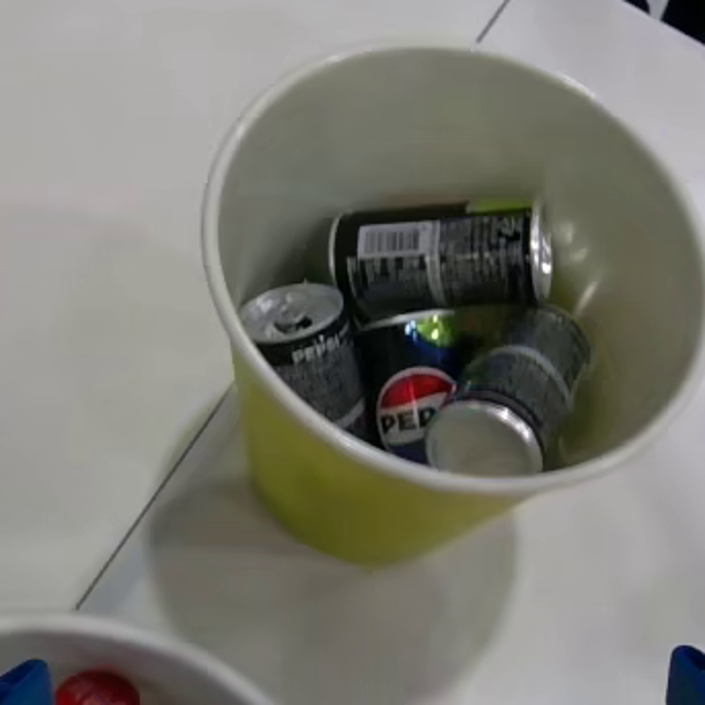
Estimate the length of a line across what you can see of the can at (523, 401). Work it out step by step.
Physical size ~ 5.2 cm
Opposite edges: (463, 373), (566, 421)
Size in the image = sqrt((566 - 463)**2 + (421 - 373)**2) = 114 px
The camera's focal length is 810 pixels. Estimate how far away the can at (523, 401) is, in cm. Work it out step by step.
Distance from the camera = focal length * physical size / size in the image = 810 * 5.2 / 114 = 36.9 cm
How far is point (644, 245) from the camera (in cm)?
36.4
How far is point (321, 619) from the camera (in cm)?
47.7
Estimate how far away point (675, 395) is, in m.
0.308
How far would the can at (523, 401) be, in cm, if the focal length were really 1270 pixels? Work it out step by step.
Distance from the camera = focal length * physical size / size in the image = 1270 * 5.2 / 114 = 57.9 cm
